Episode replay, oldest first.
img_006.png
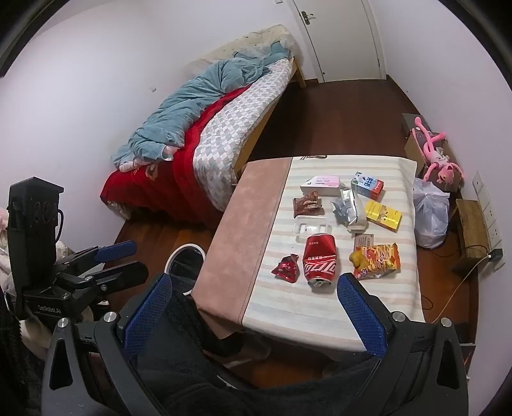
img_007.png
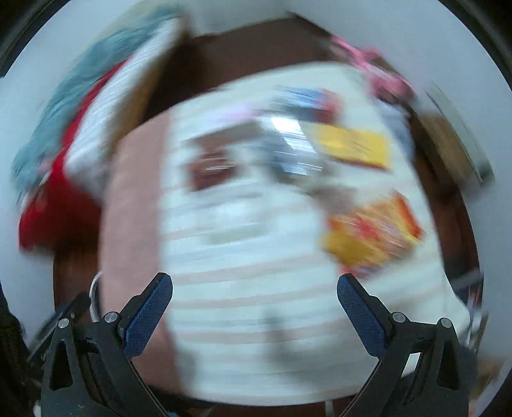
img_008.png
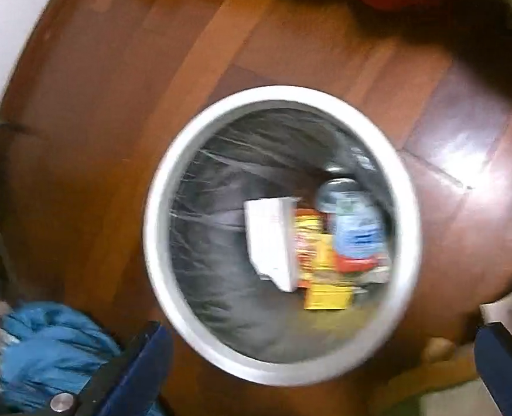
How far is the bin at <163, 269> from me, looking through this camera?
13.3 inches.
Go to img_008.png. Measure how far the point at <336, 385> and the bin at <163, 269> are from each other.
14.0 inches.
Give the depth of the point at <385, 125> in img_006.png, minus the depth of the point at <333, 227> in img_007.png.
39.2 inches.
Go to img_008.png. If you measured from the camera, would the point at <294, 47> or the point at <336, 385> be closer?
The point at <336, 385>.
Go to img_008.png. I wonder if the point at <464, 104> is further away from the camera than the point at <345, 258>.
Yes.
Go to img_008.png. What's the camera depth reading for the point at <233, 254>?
17.0 inches.
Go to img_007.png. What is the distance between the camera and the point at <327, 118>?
9.9 inches.
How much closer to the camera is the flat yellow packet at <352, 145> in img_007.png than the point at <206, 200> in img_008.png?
6.2 inches.
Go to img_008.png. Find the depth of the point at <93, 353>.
23.9 inches.
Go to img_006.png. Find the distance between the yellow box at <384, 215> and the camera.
16.5 inches.
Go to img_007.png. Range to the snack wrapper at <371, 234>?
7.2 inches.
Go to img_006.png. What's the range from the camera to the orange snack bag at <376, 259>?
14.4 inches.
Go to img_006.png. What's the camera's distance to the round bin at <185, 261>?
36.8 inches.
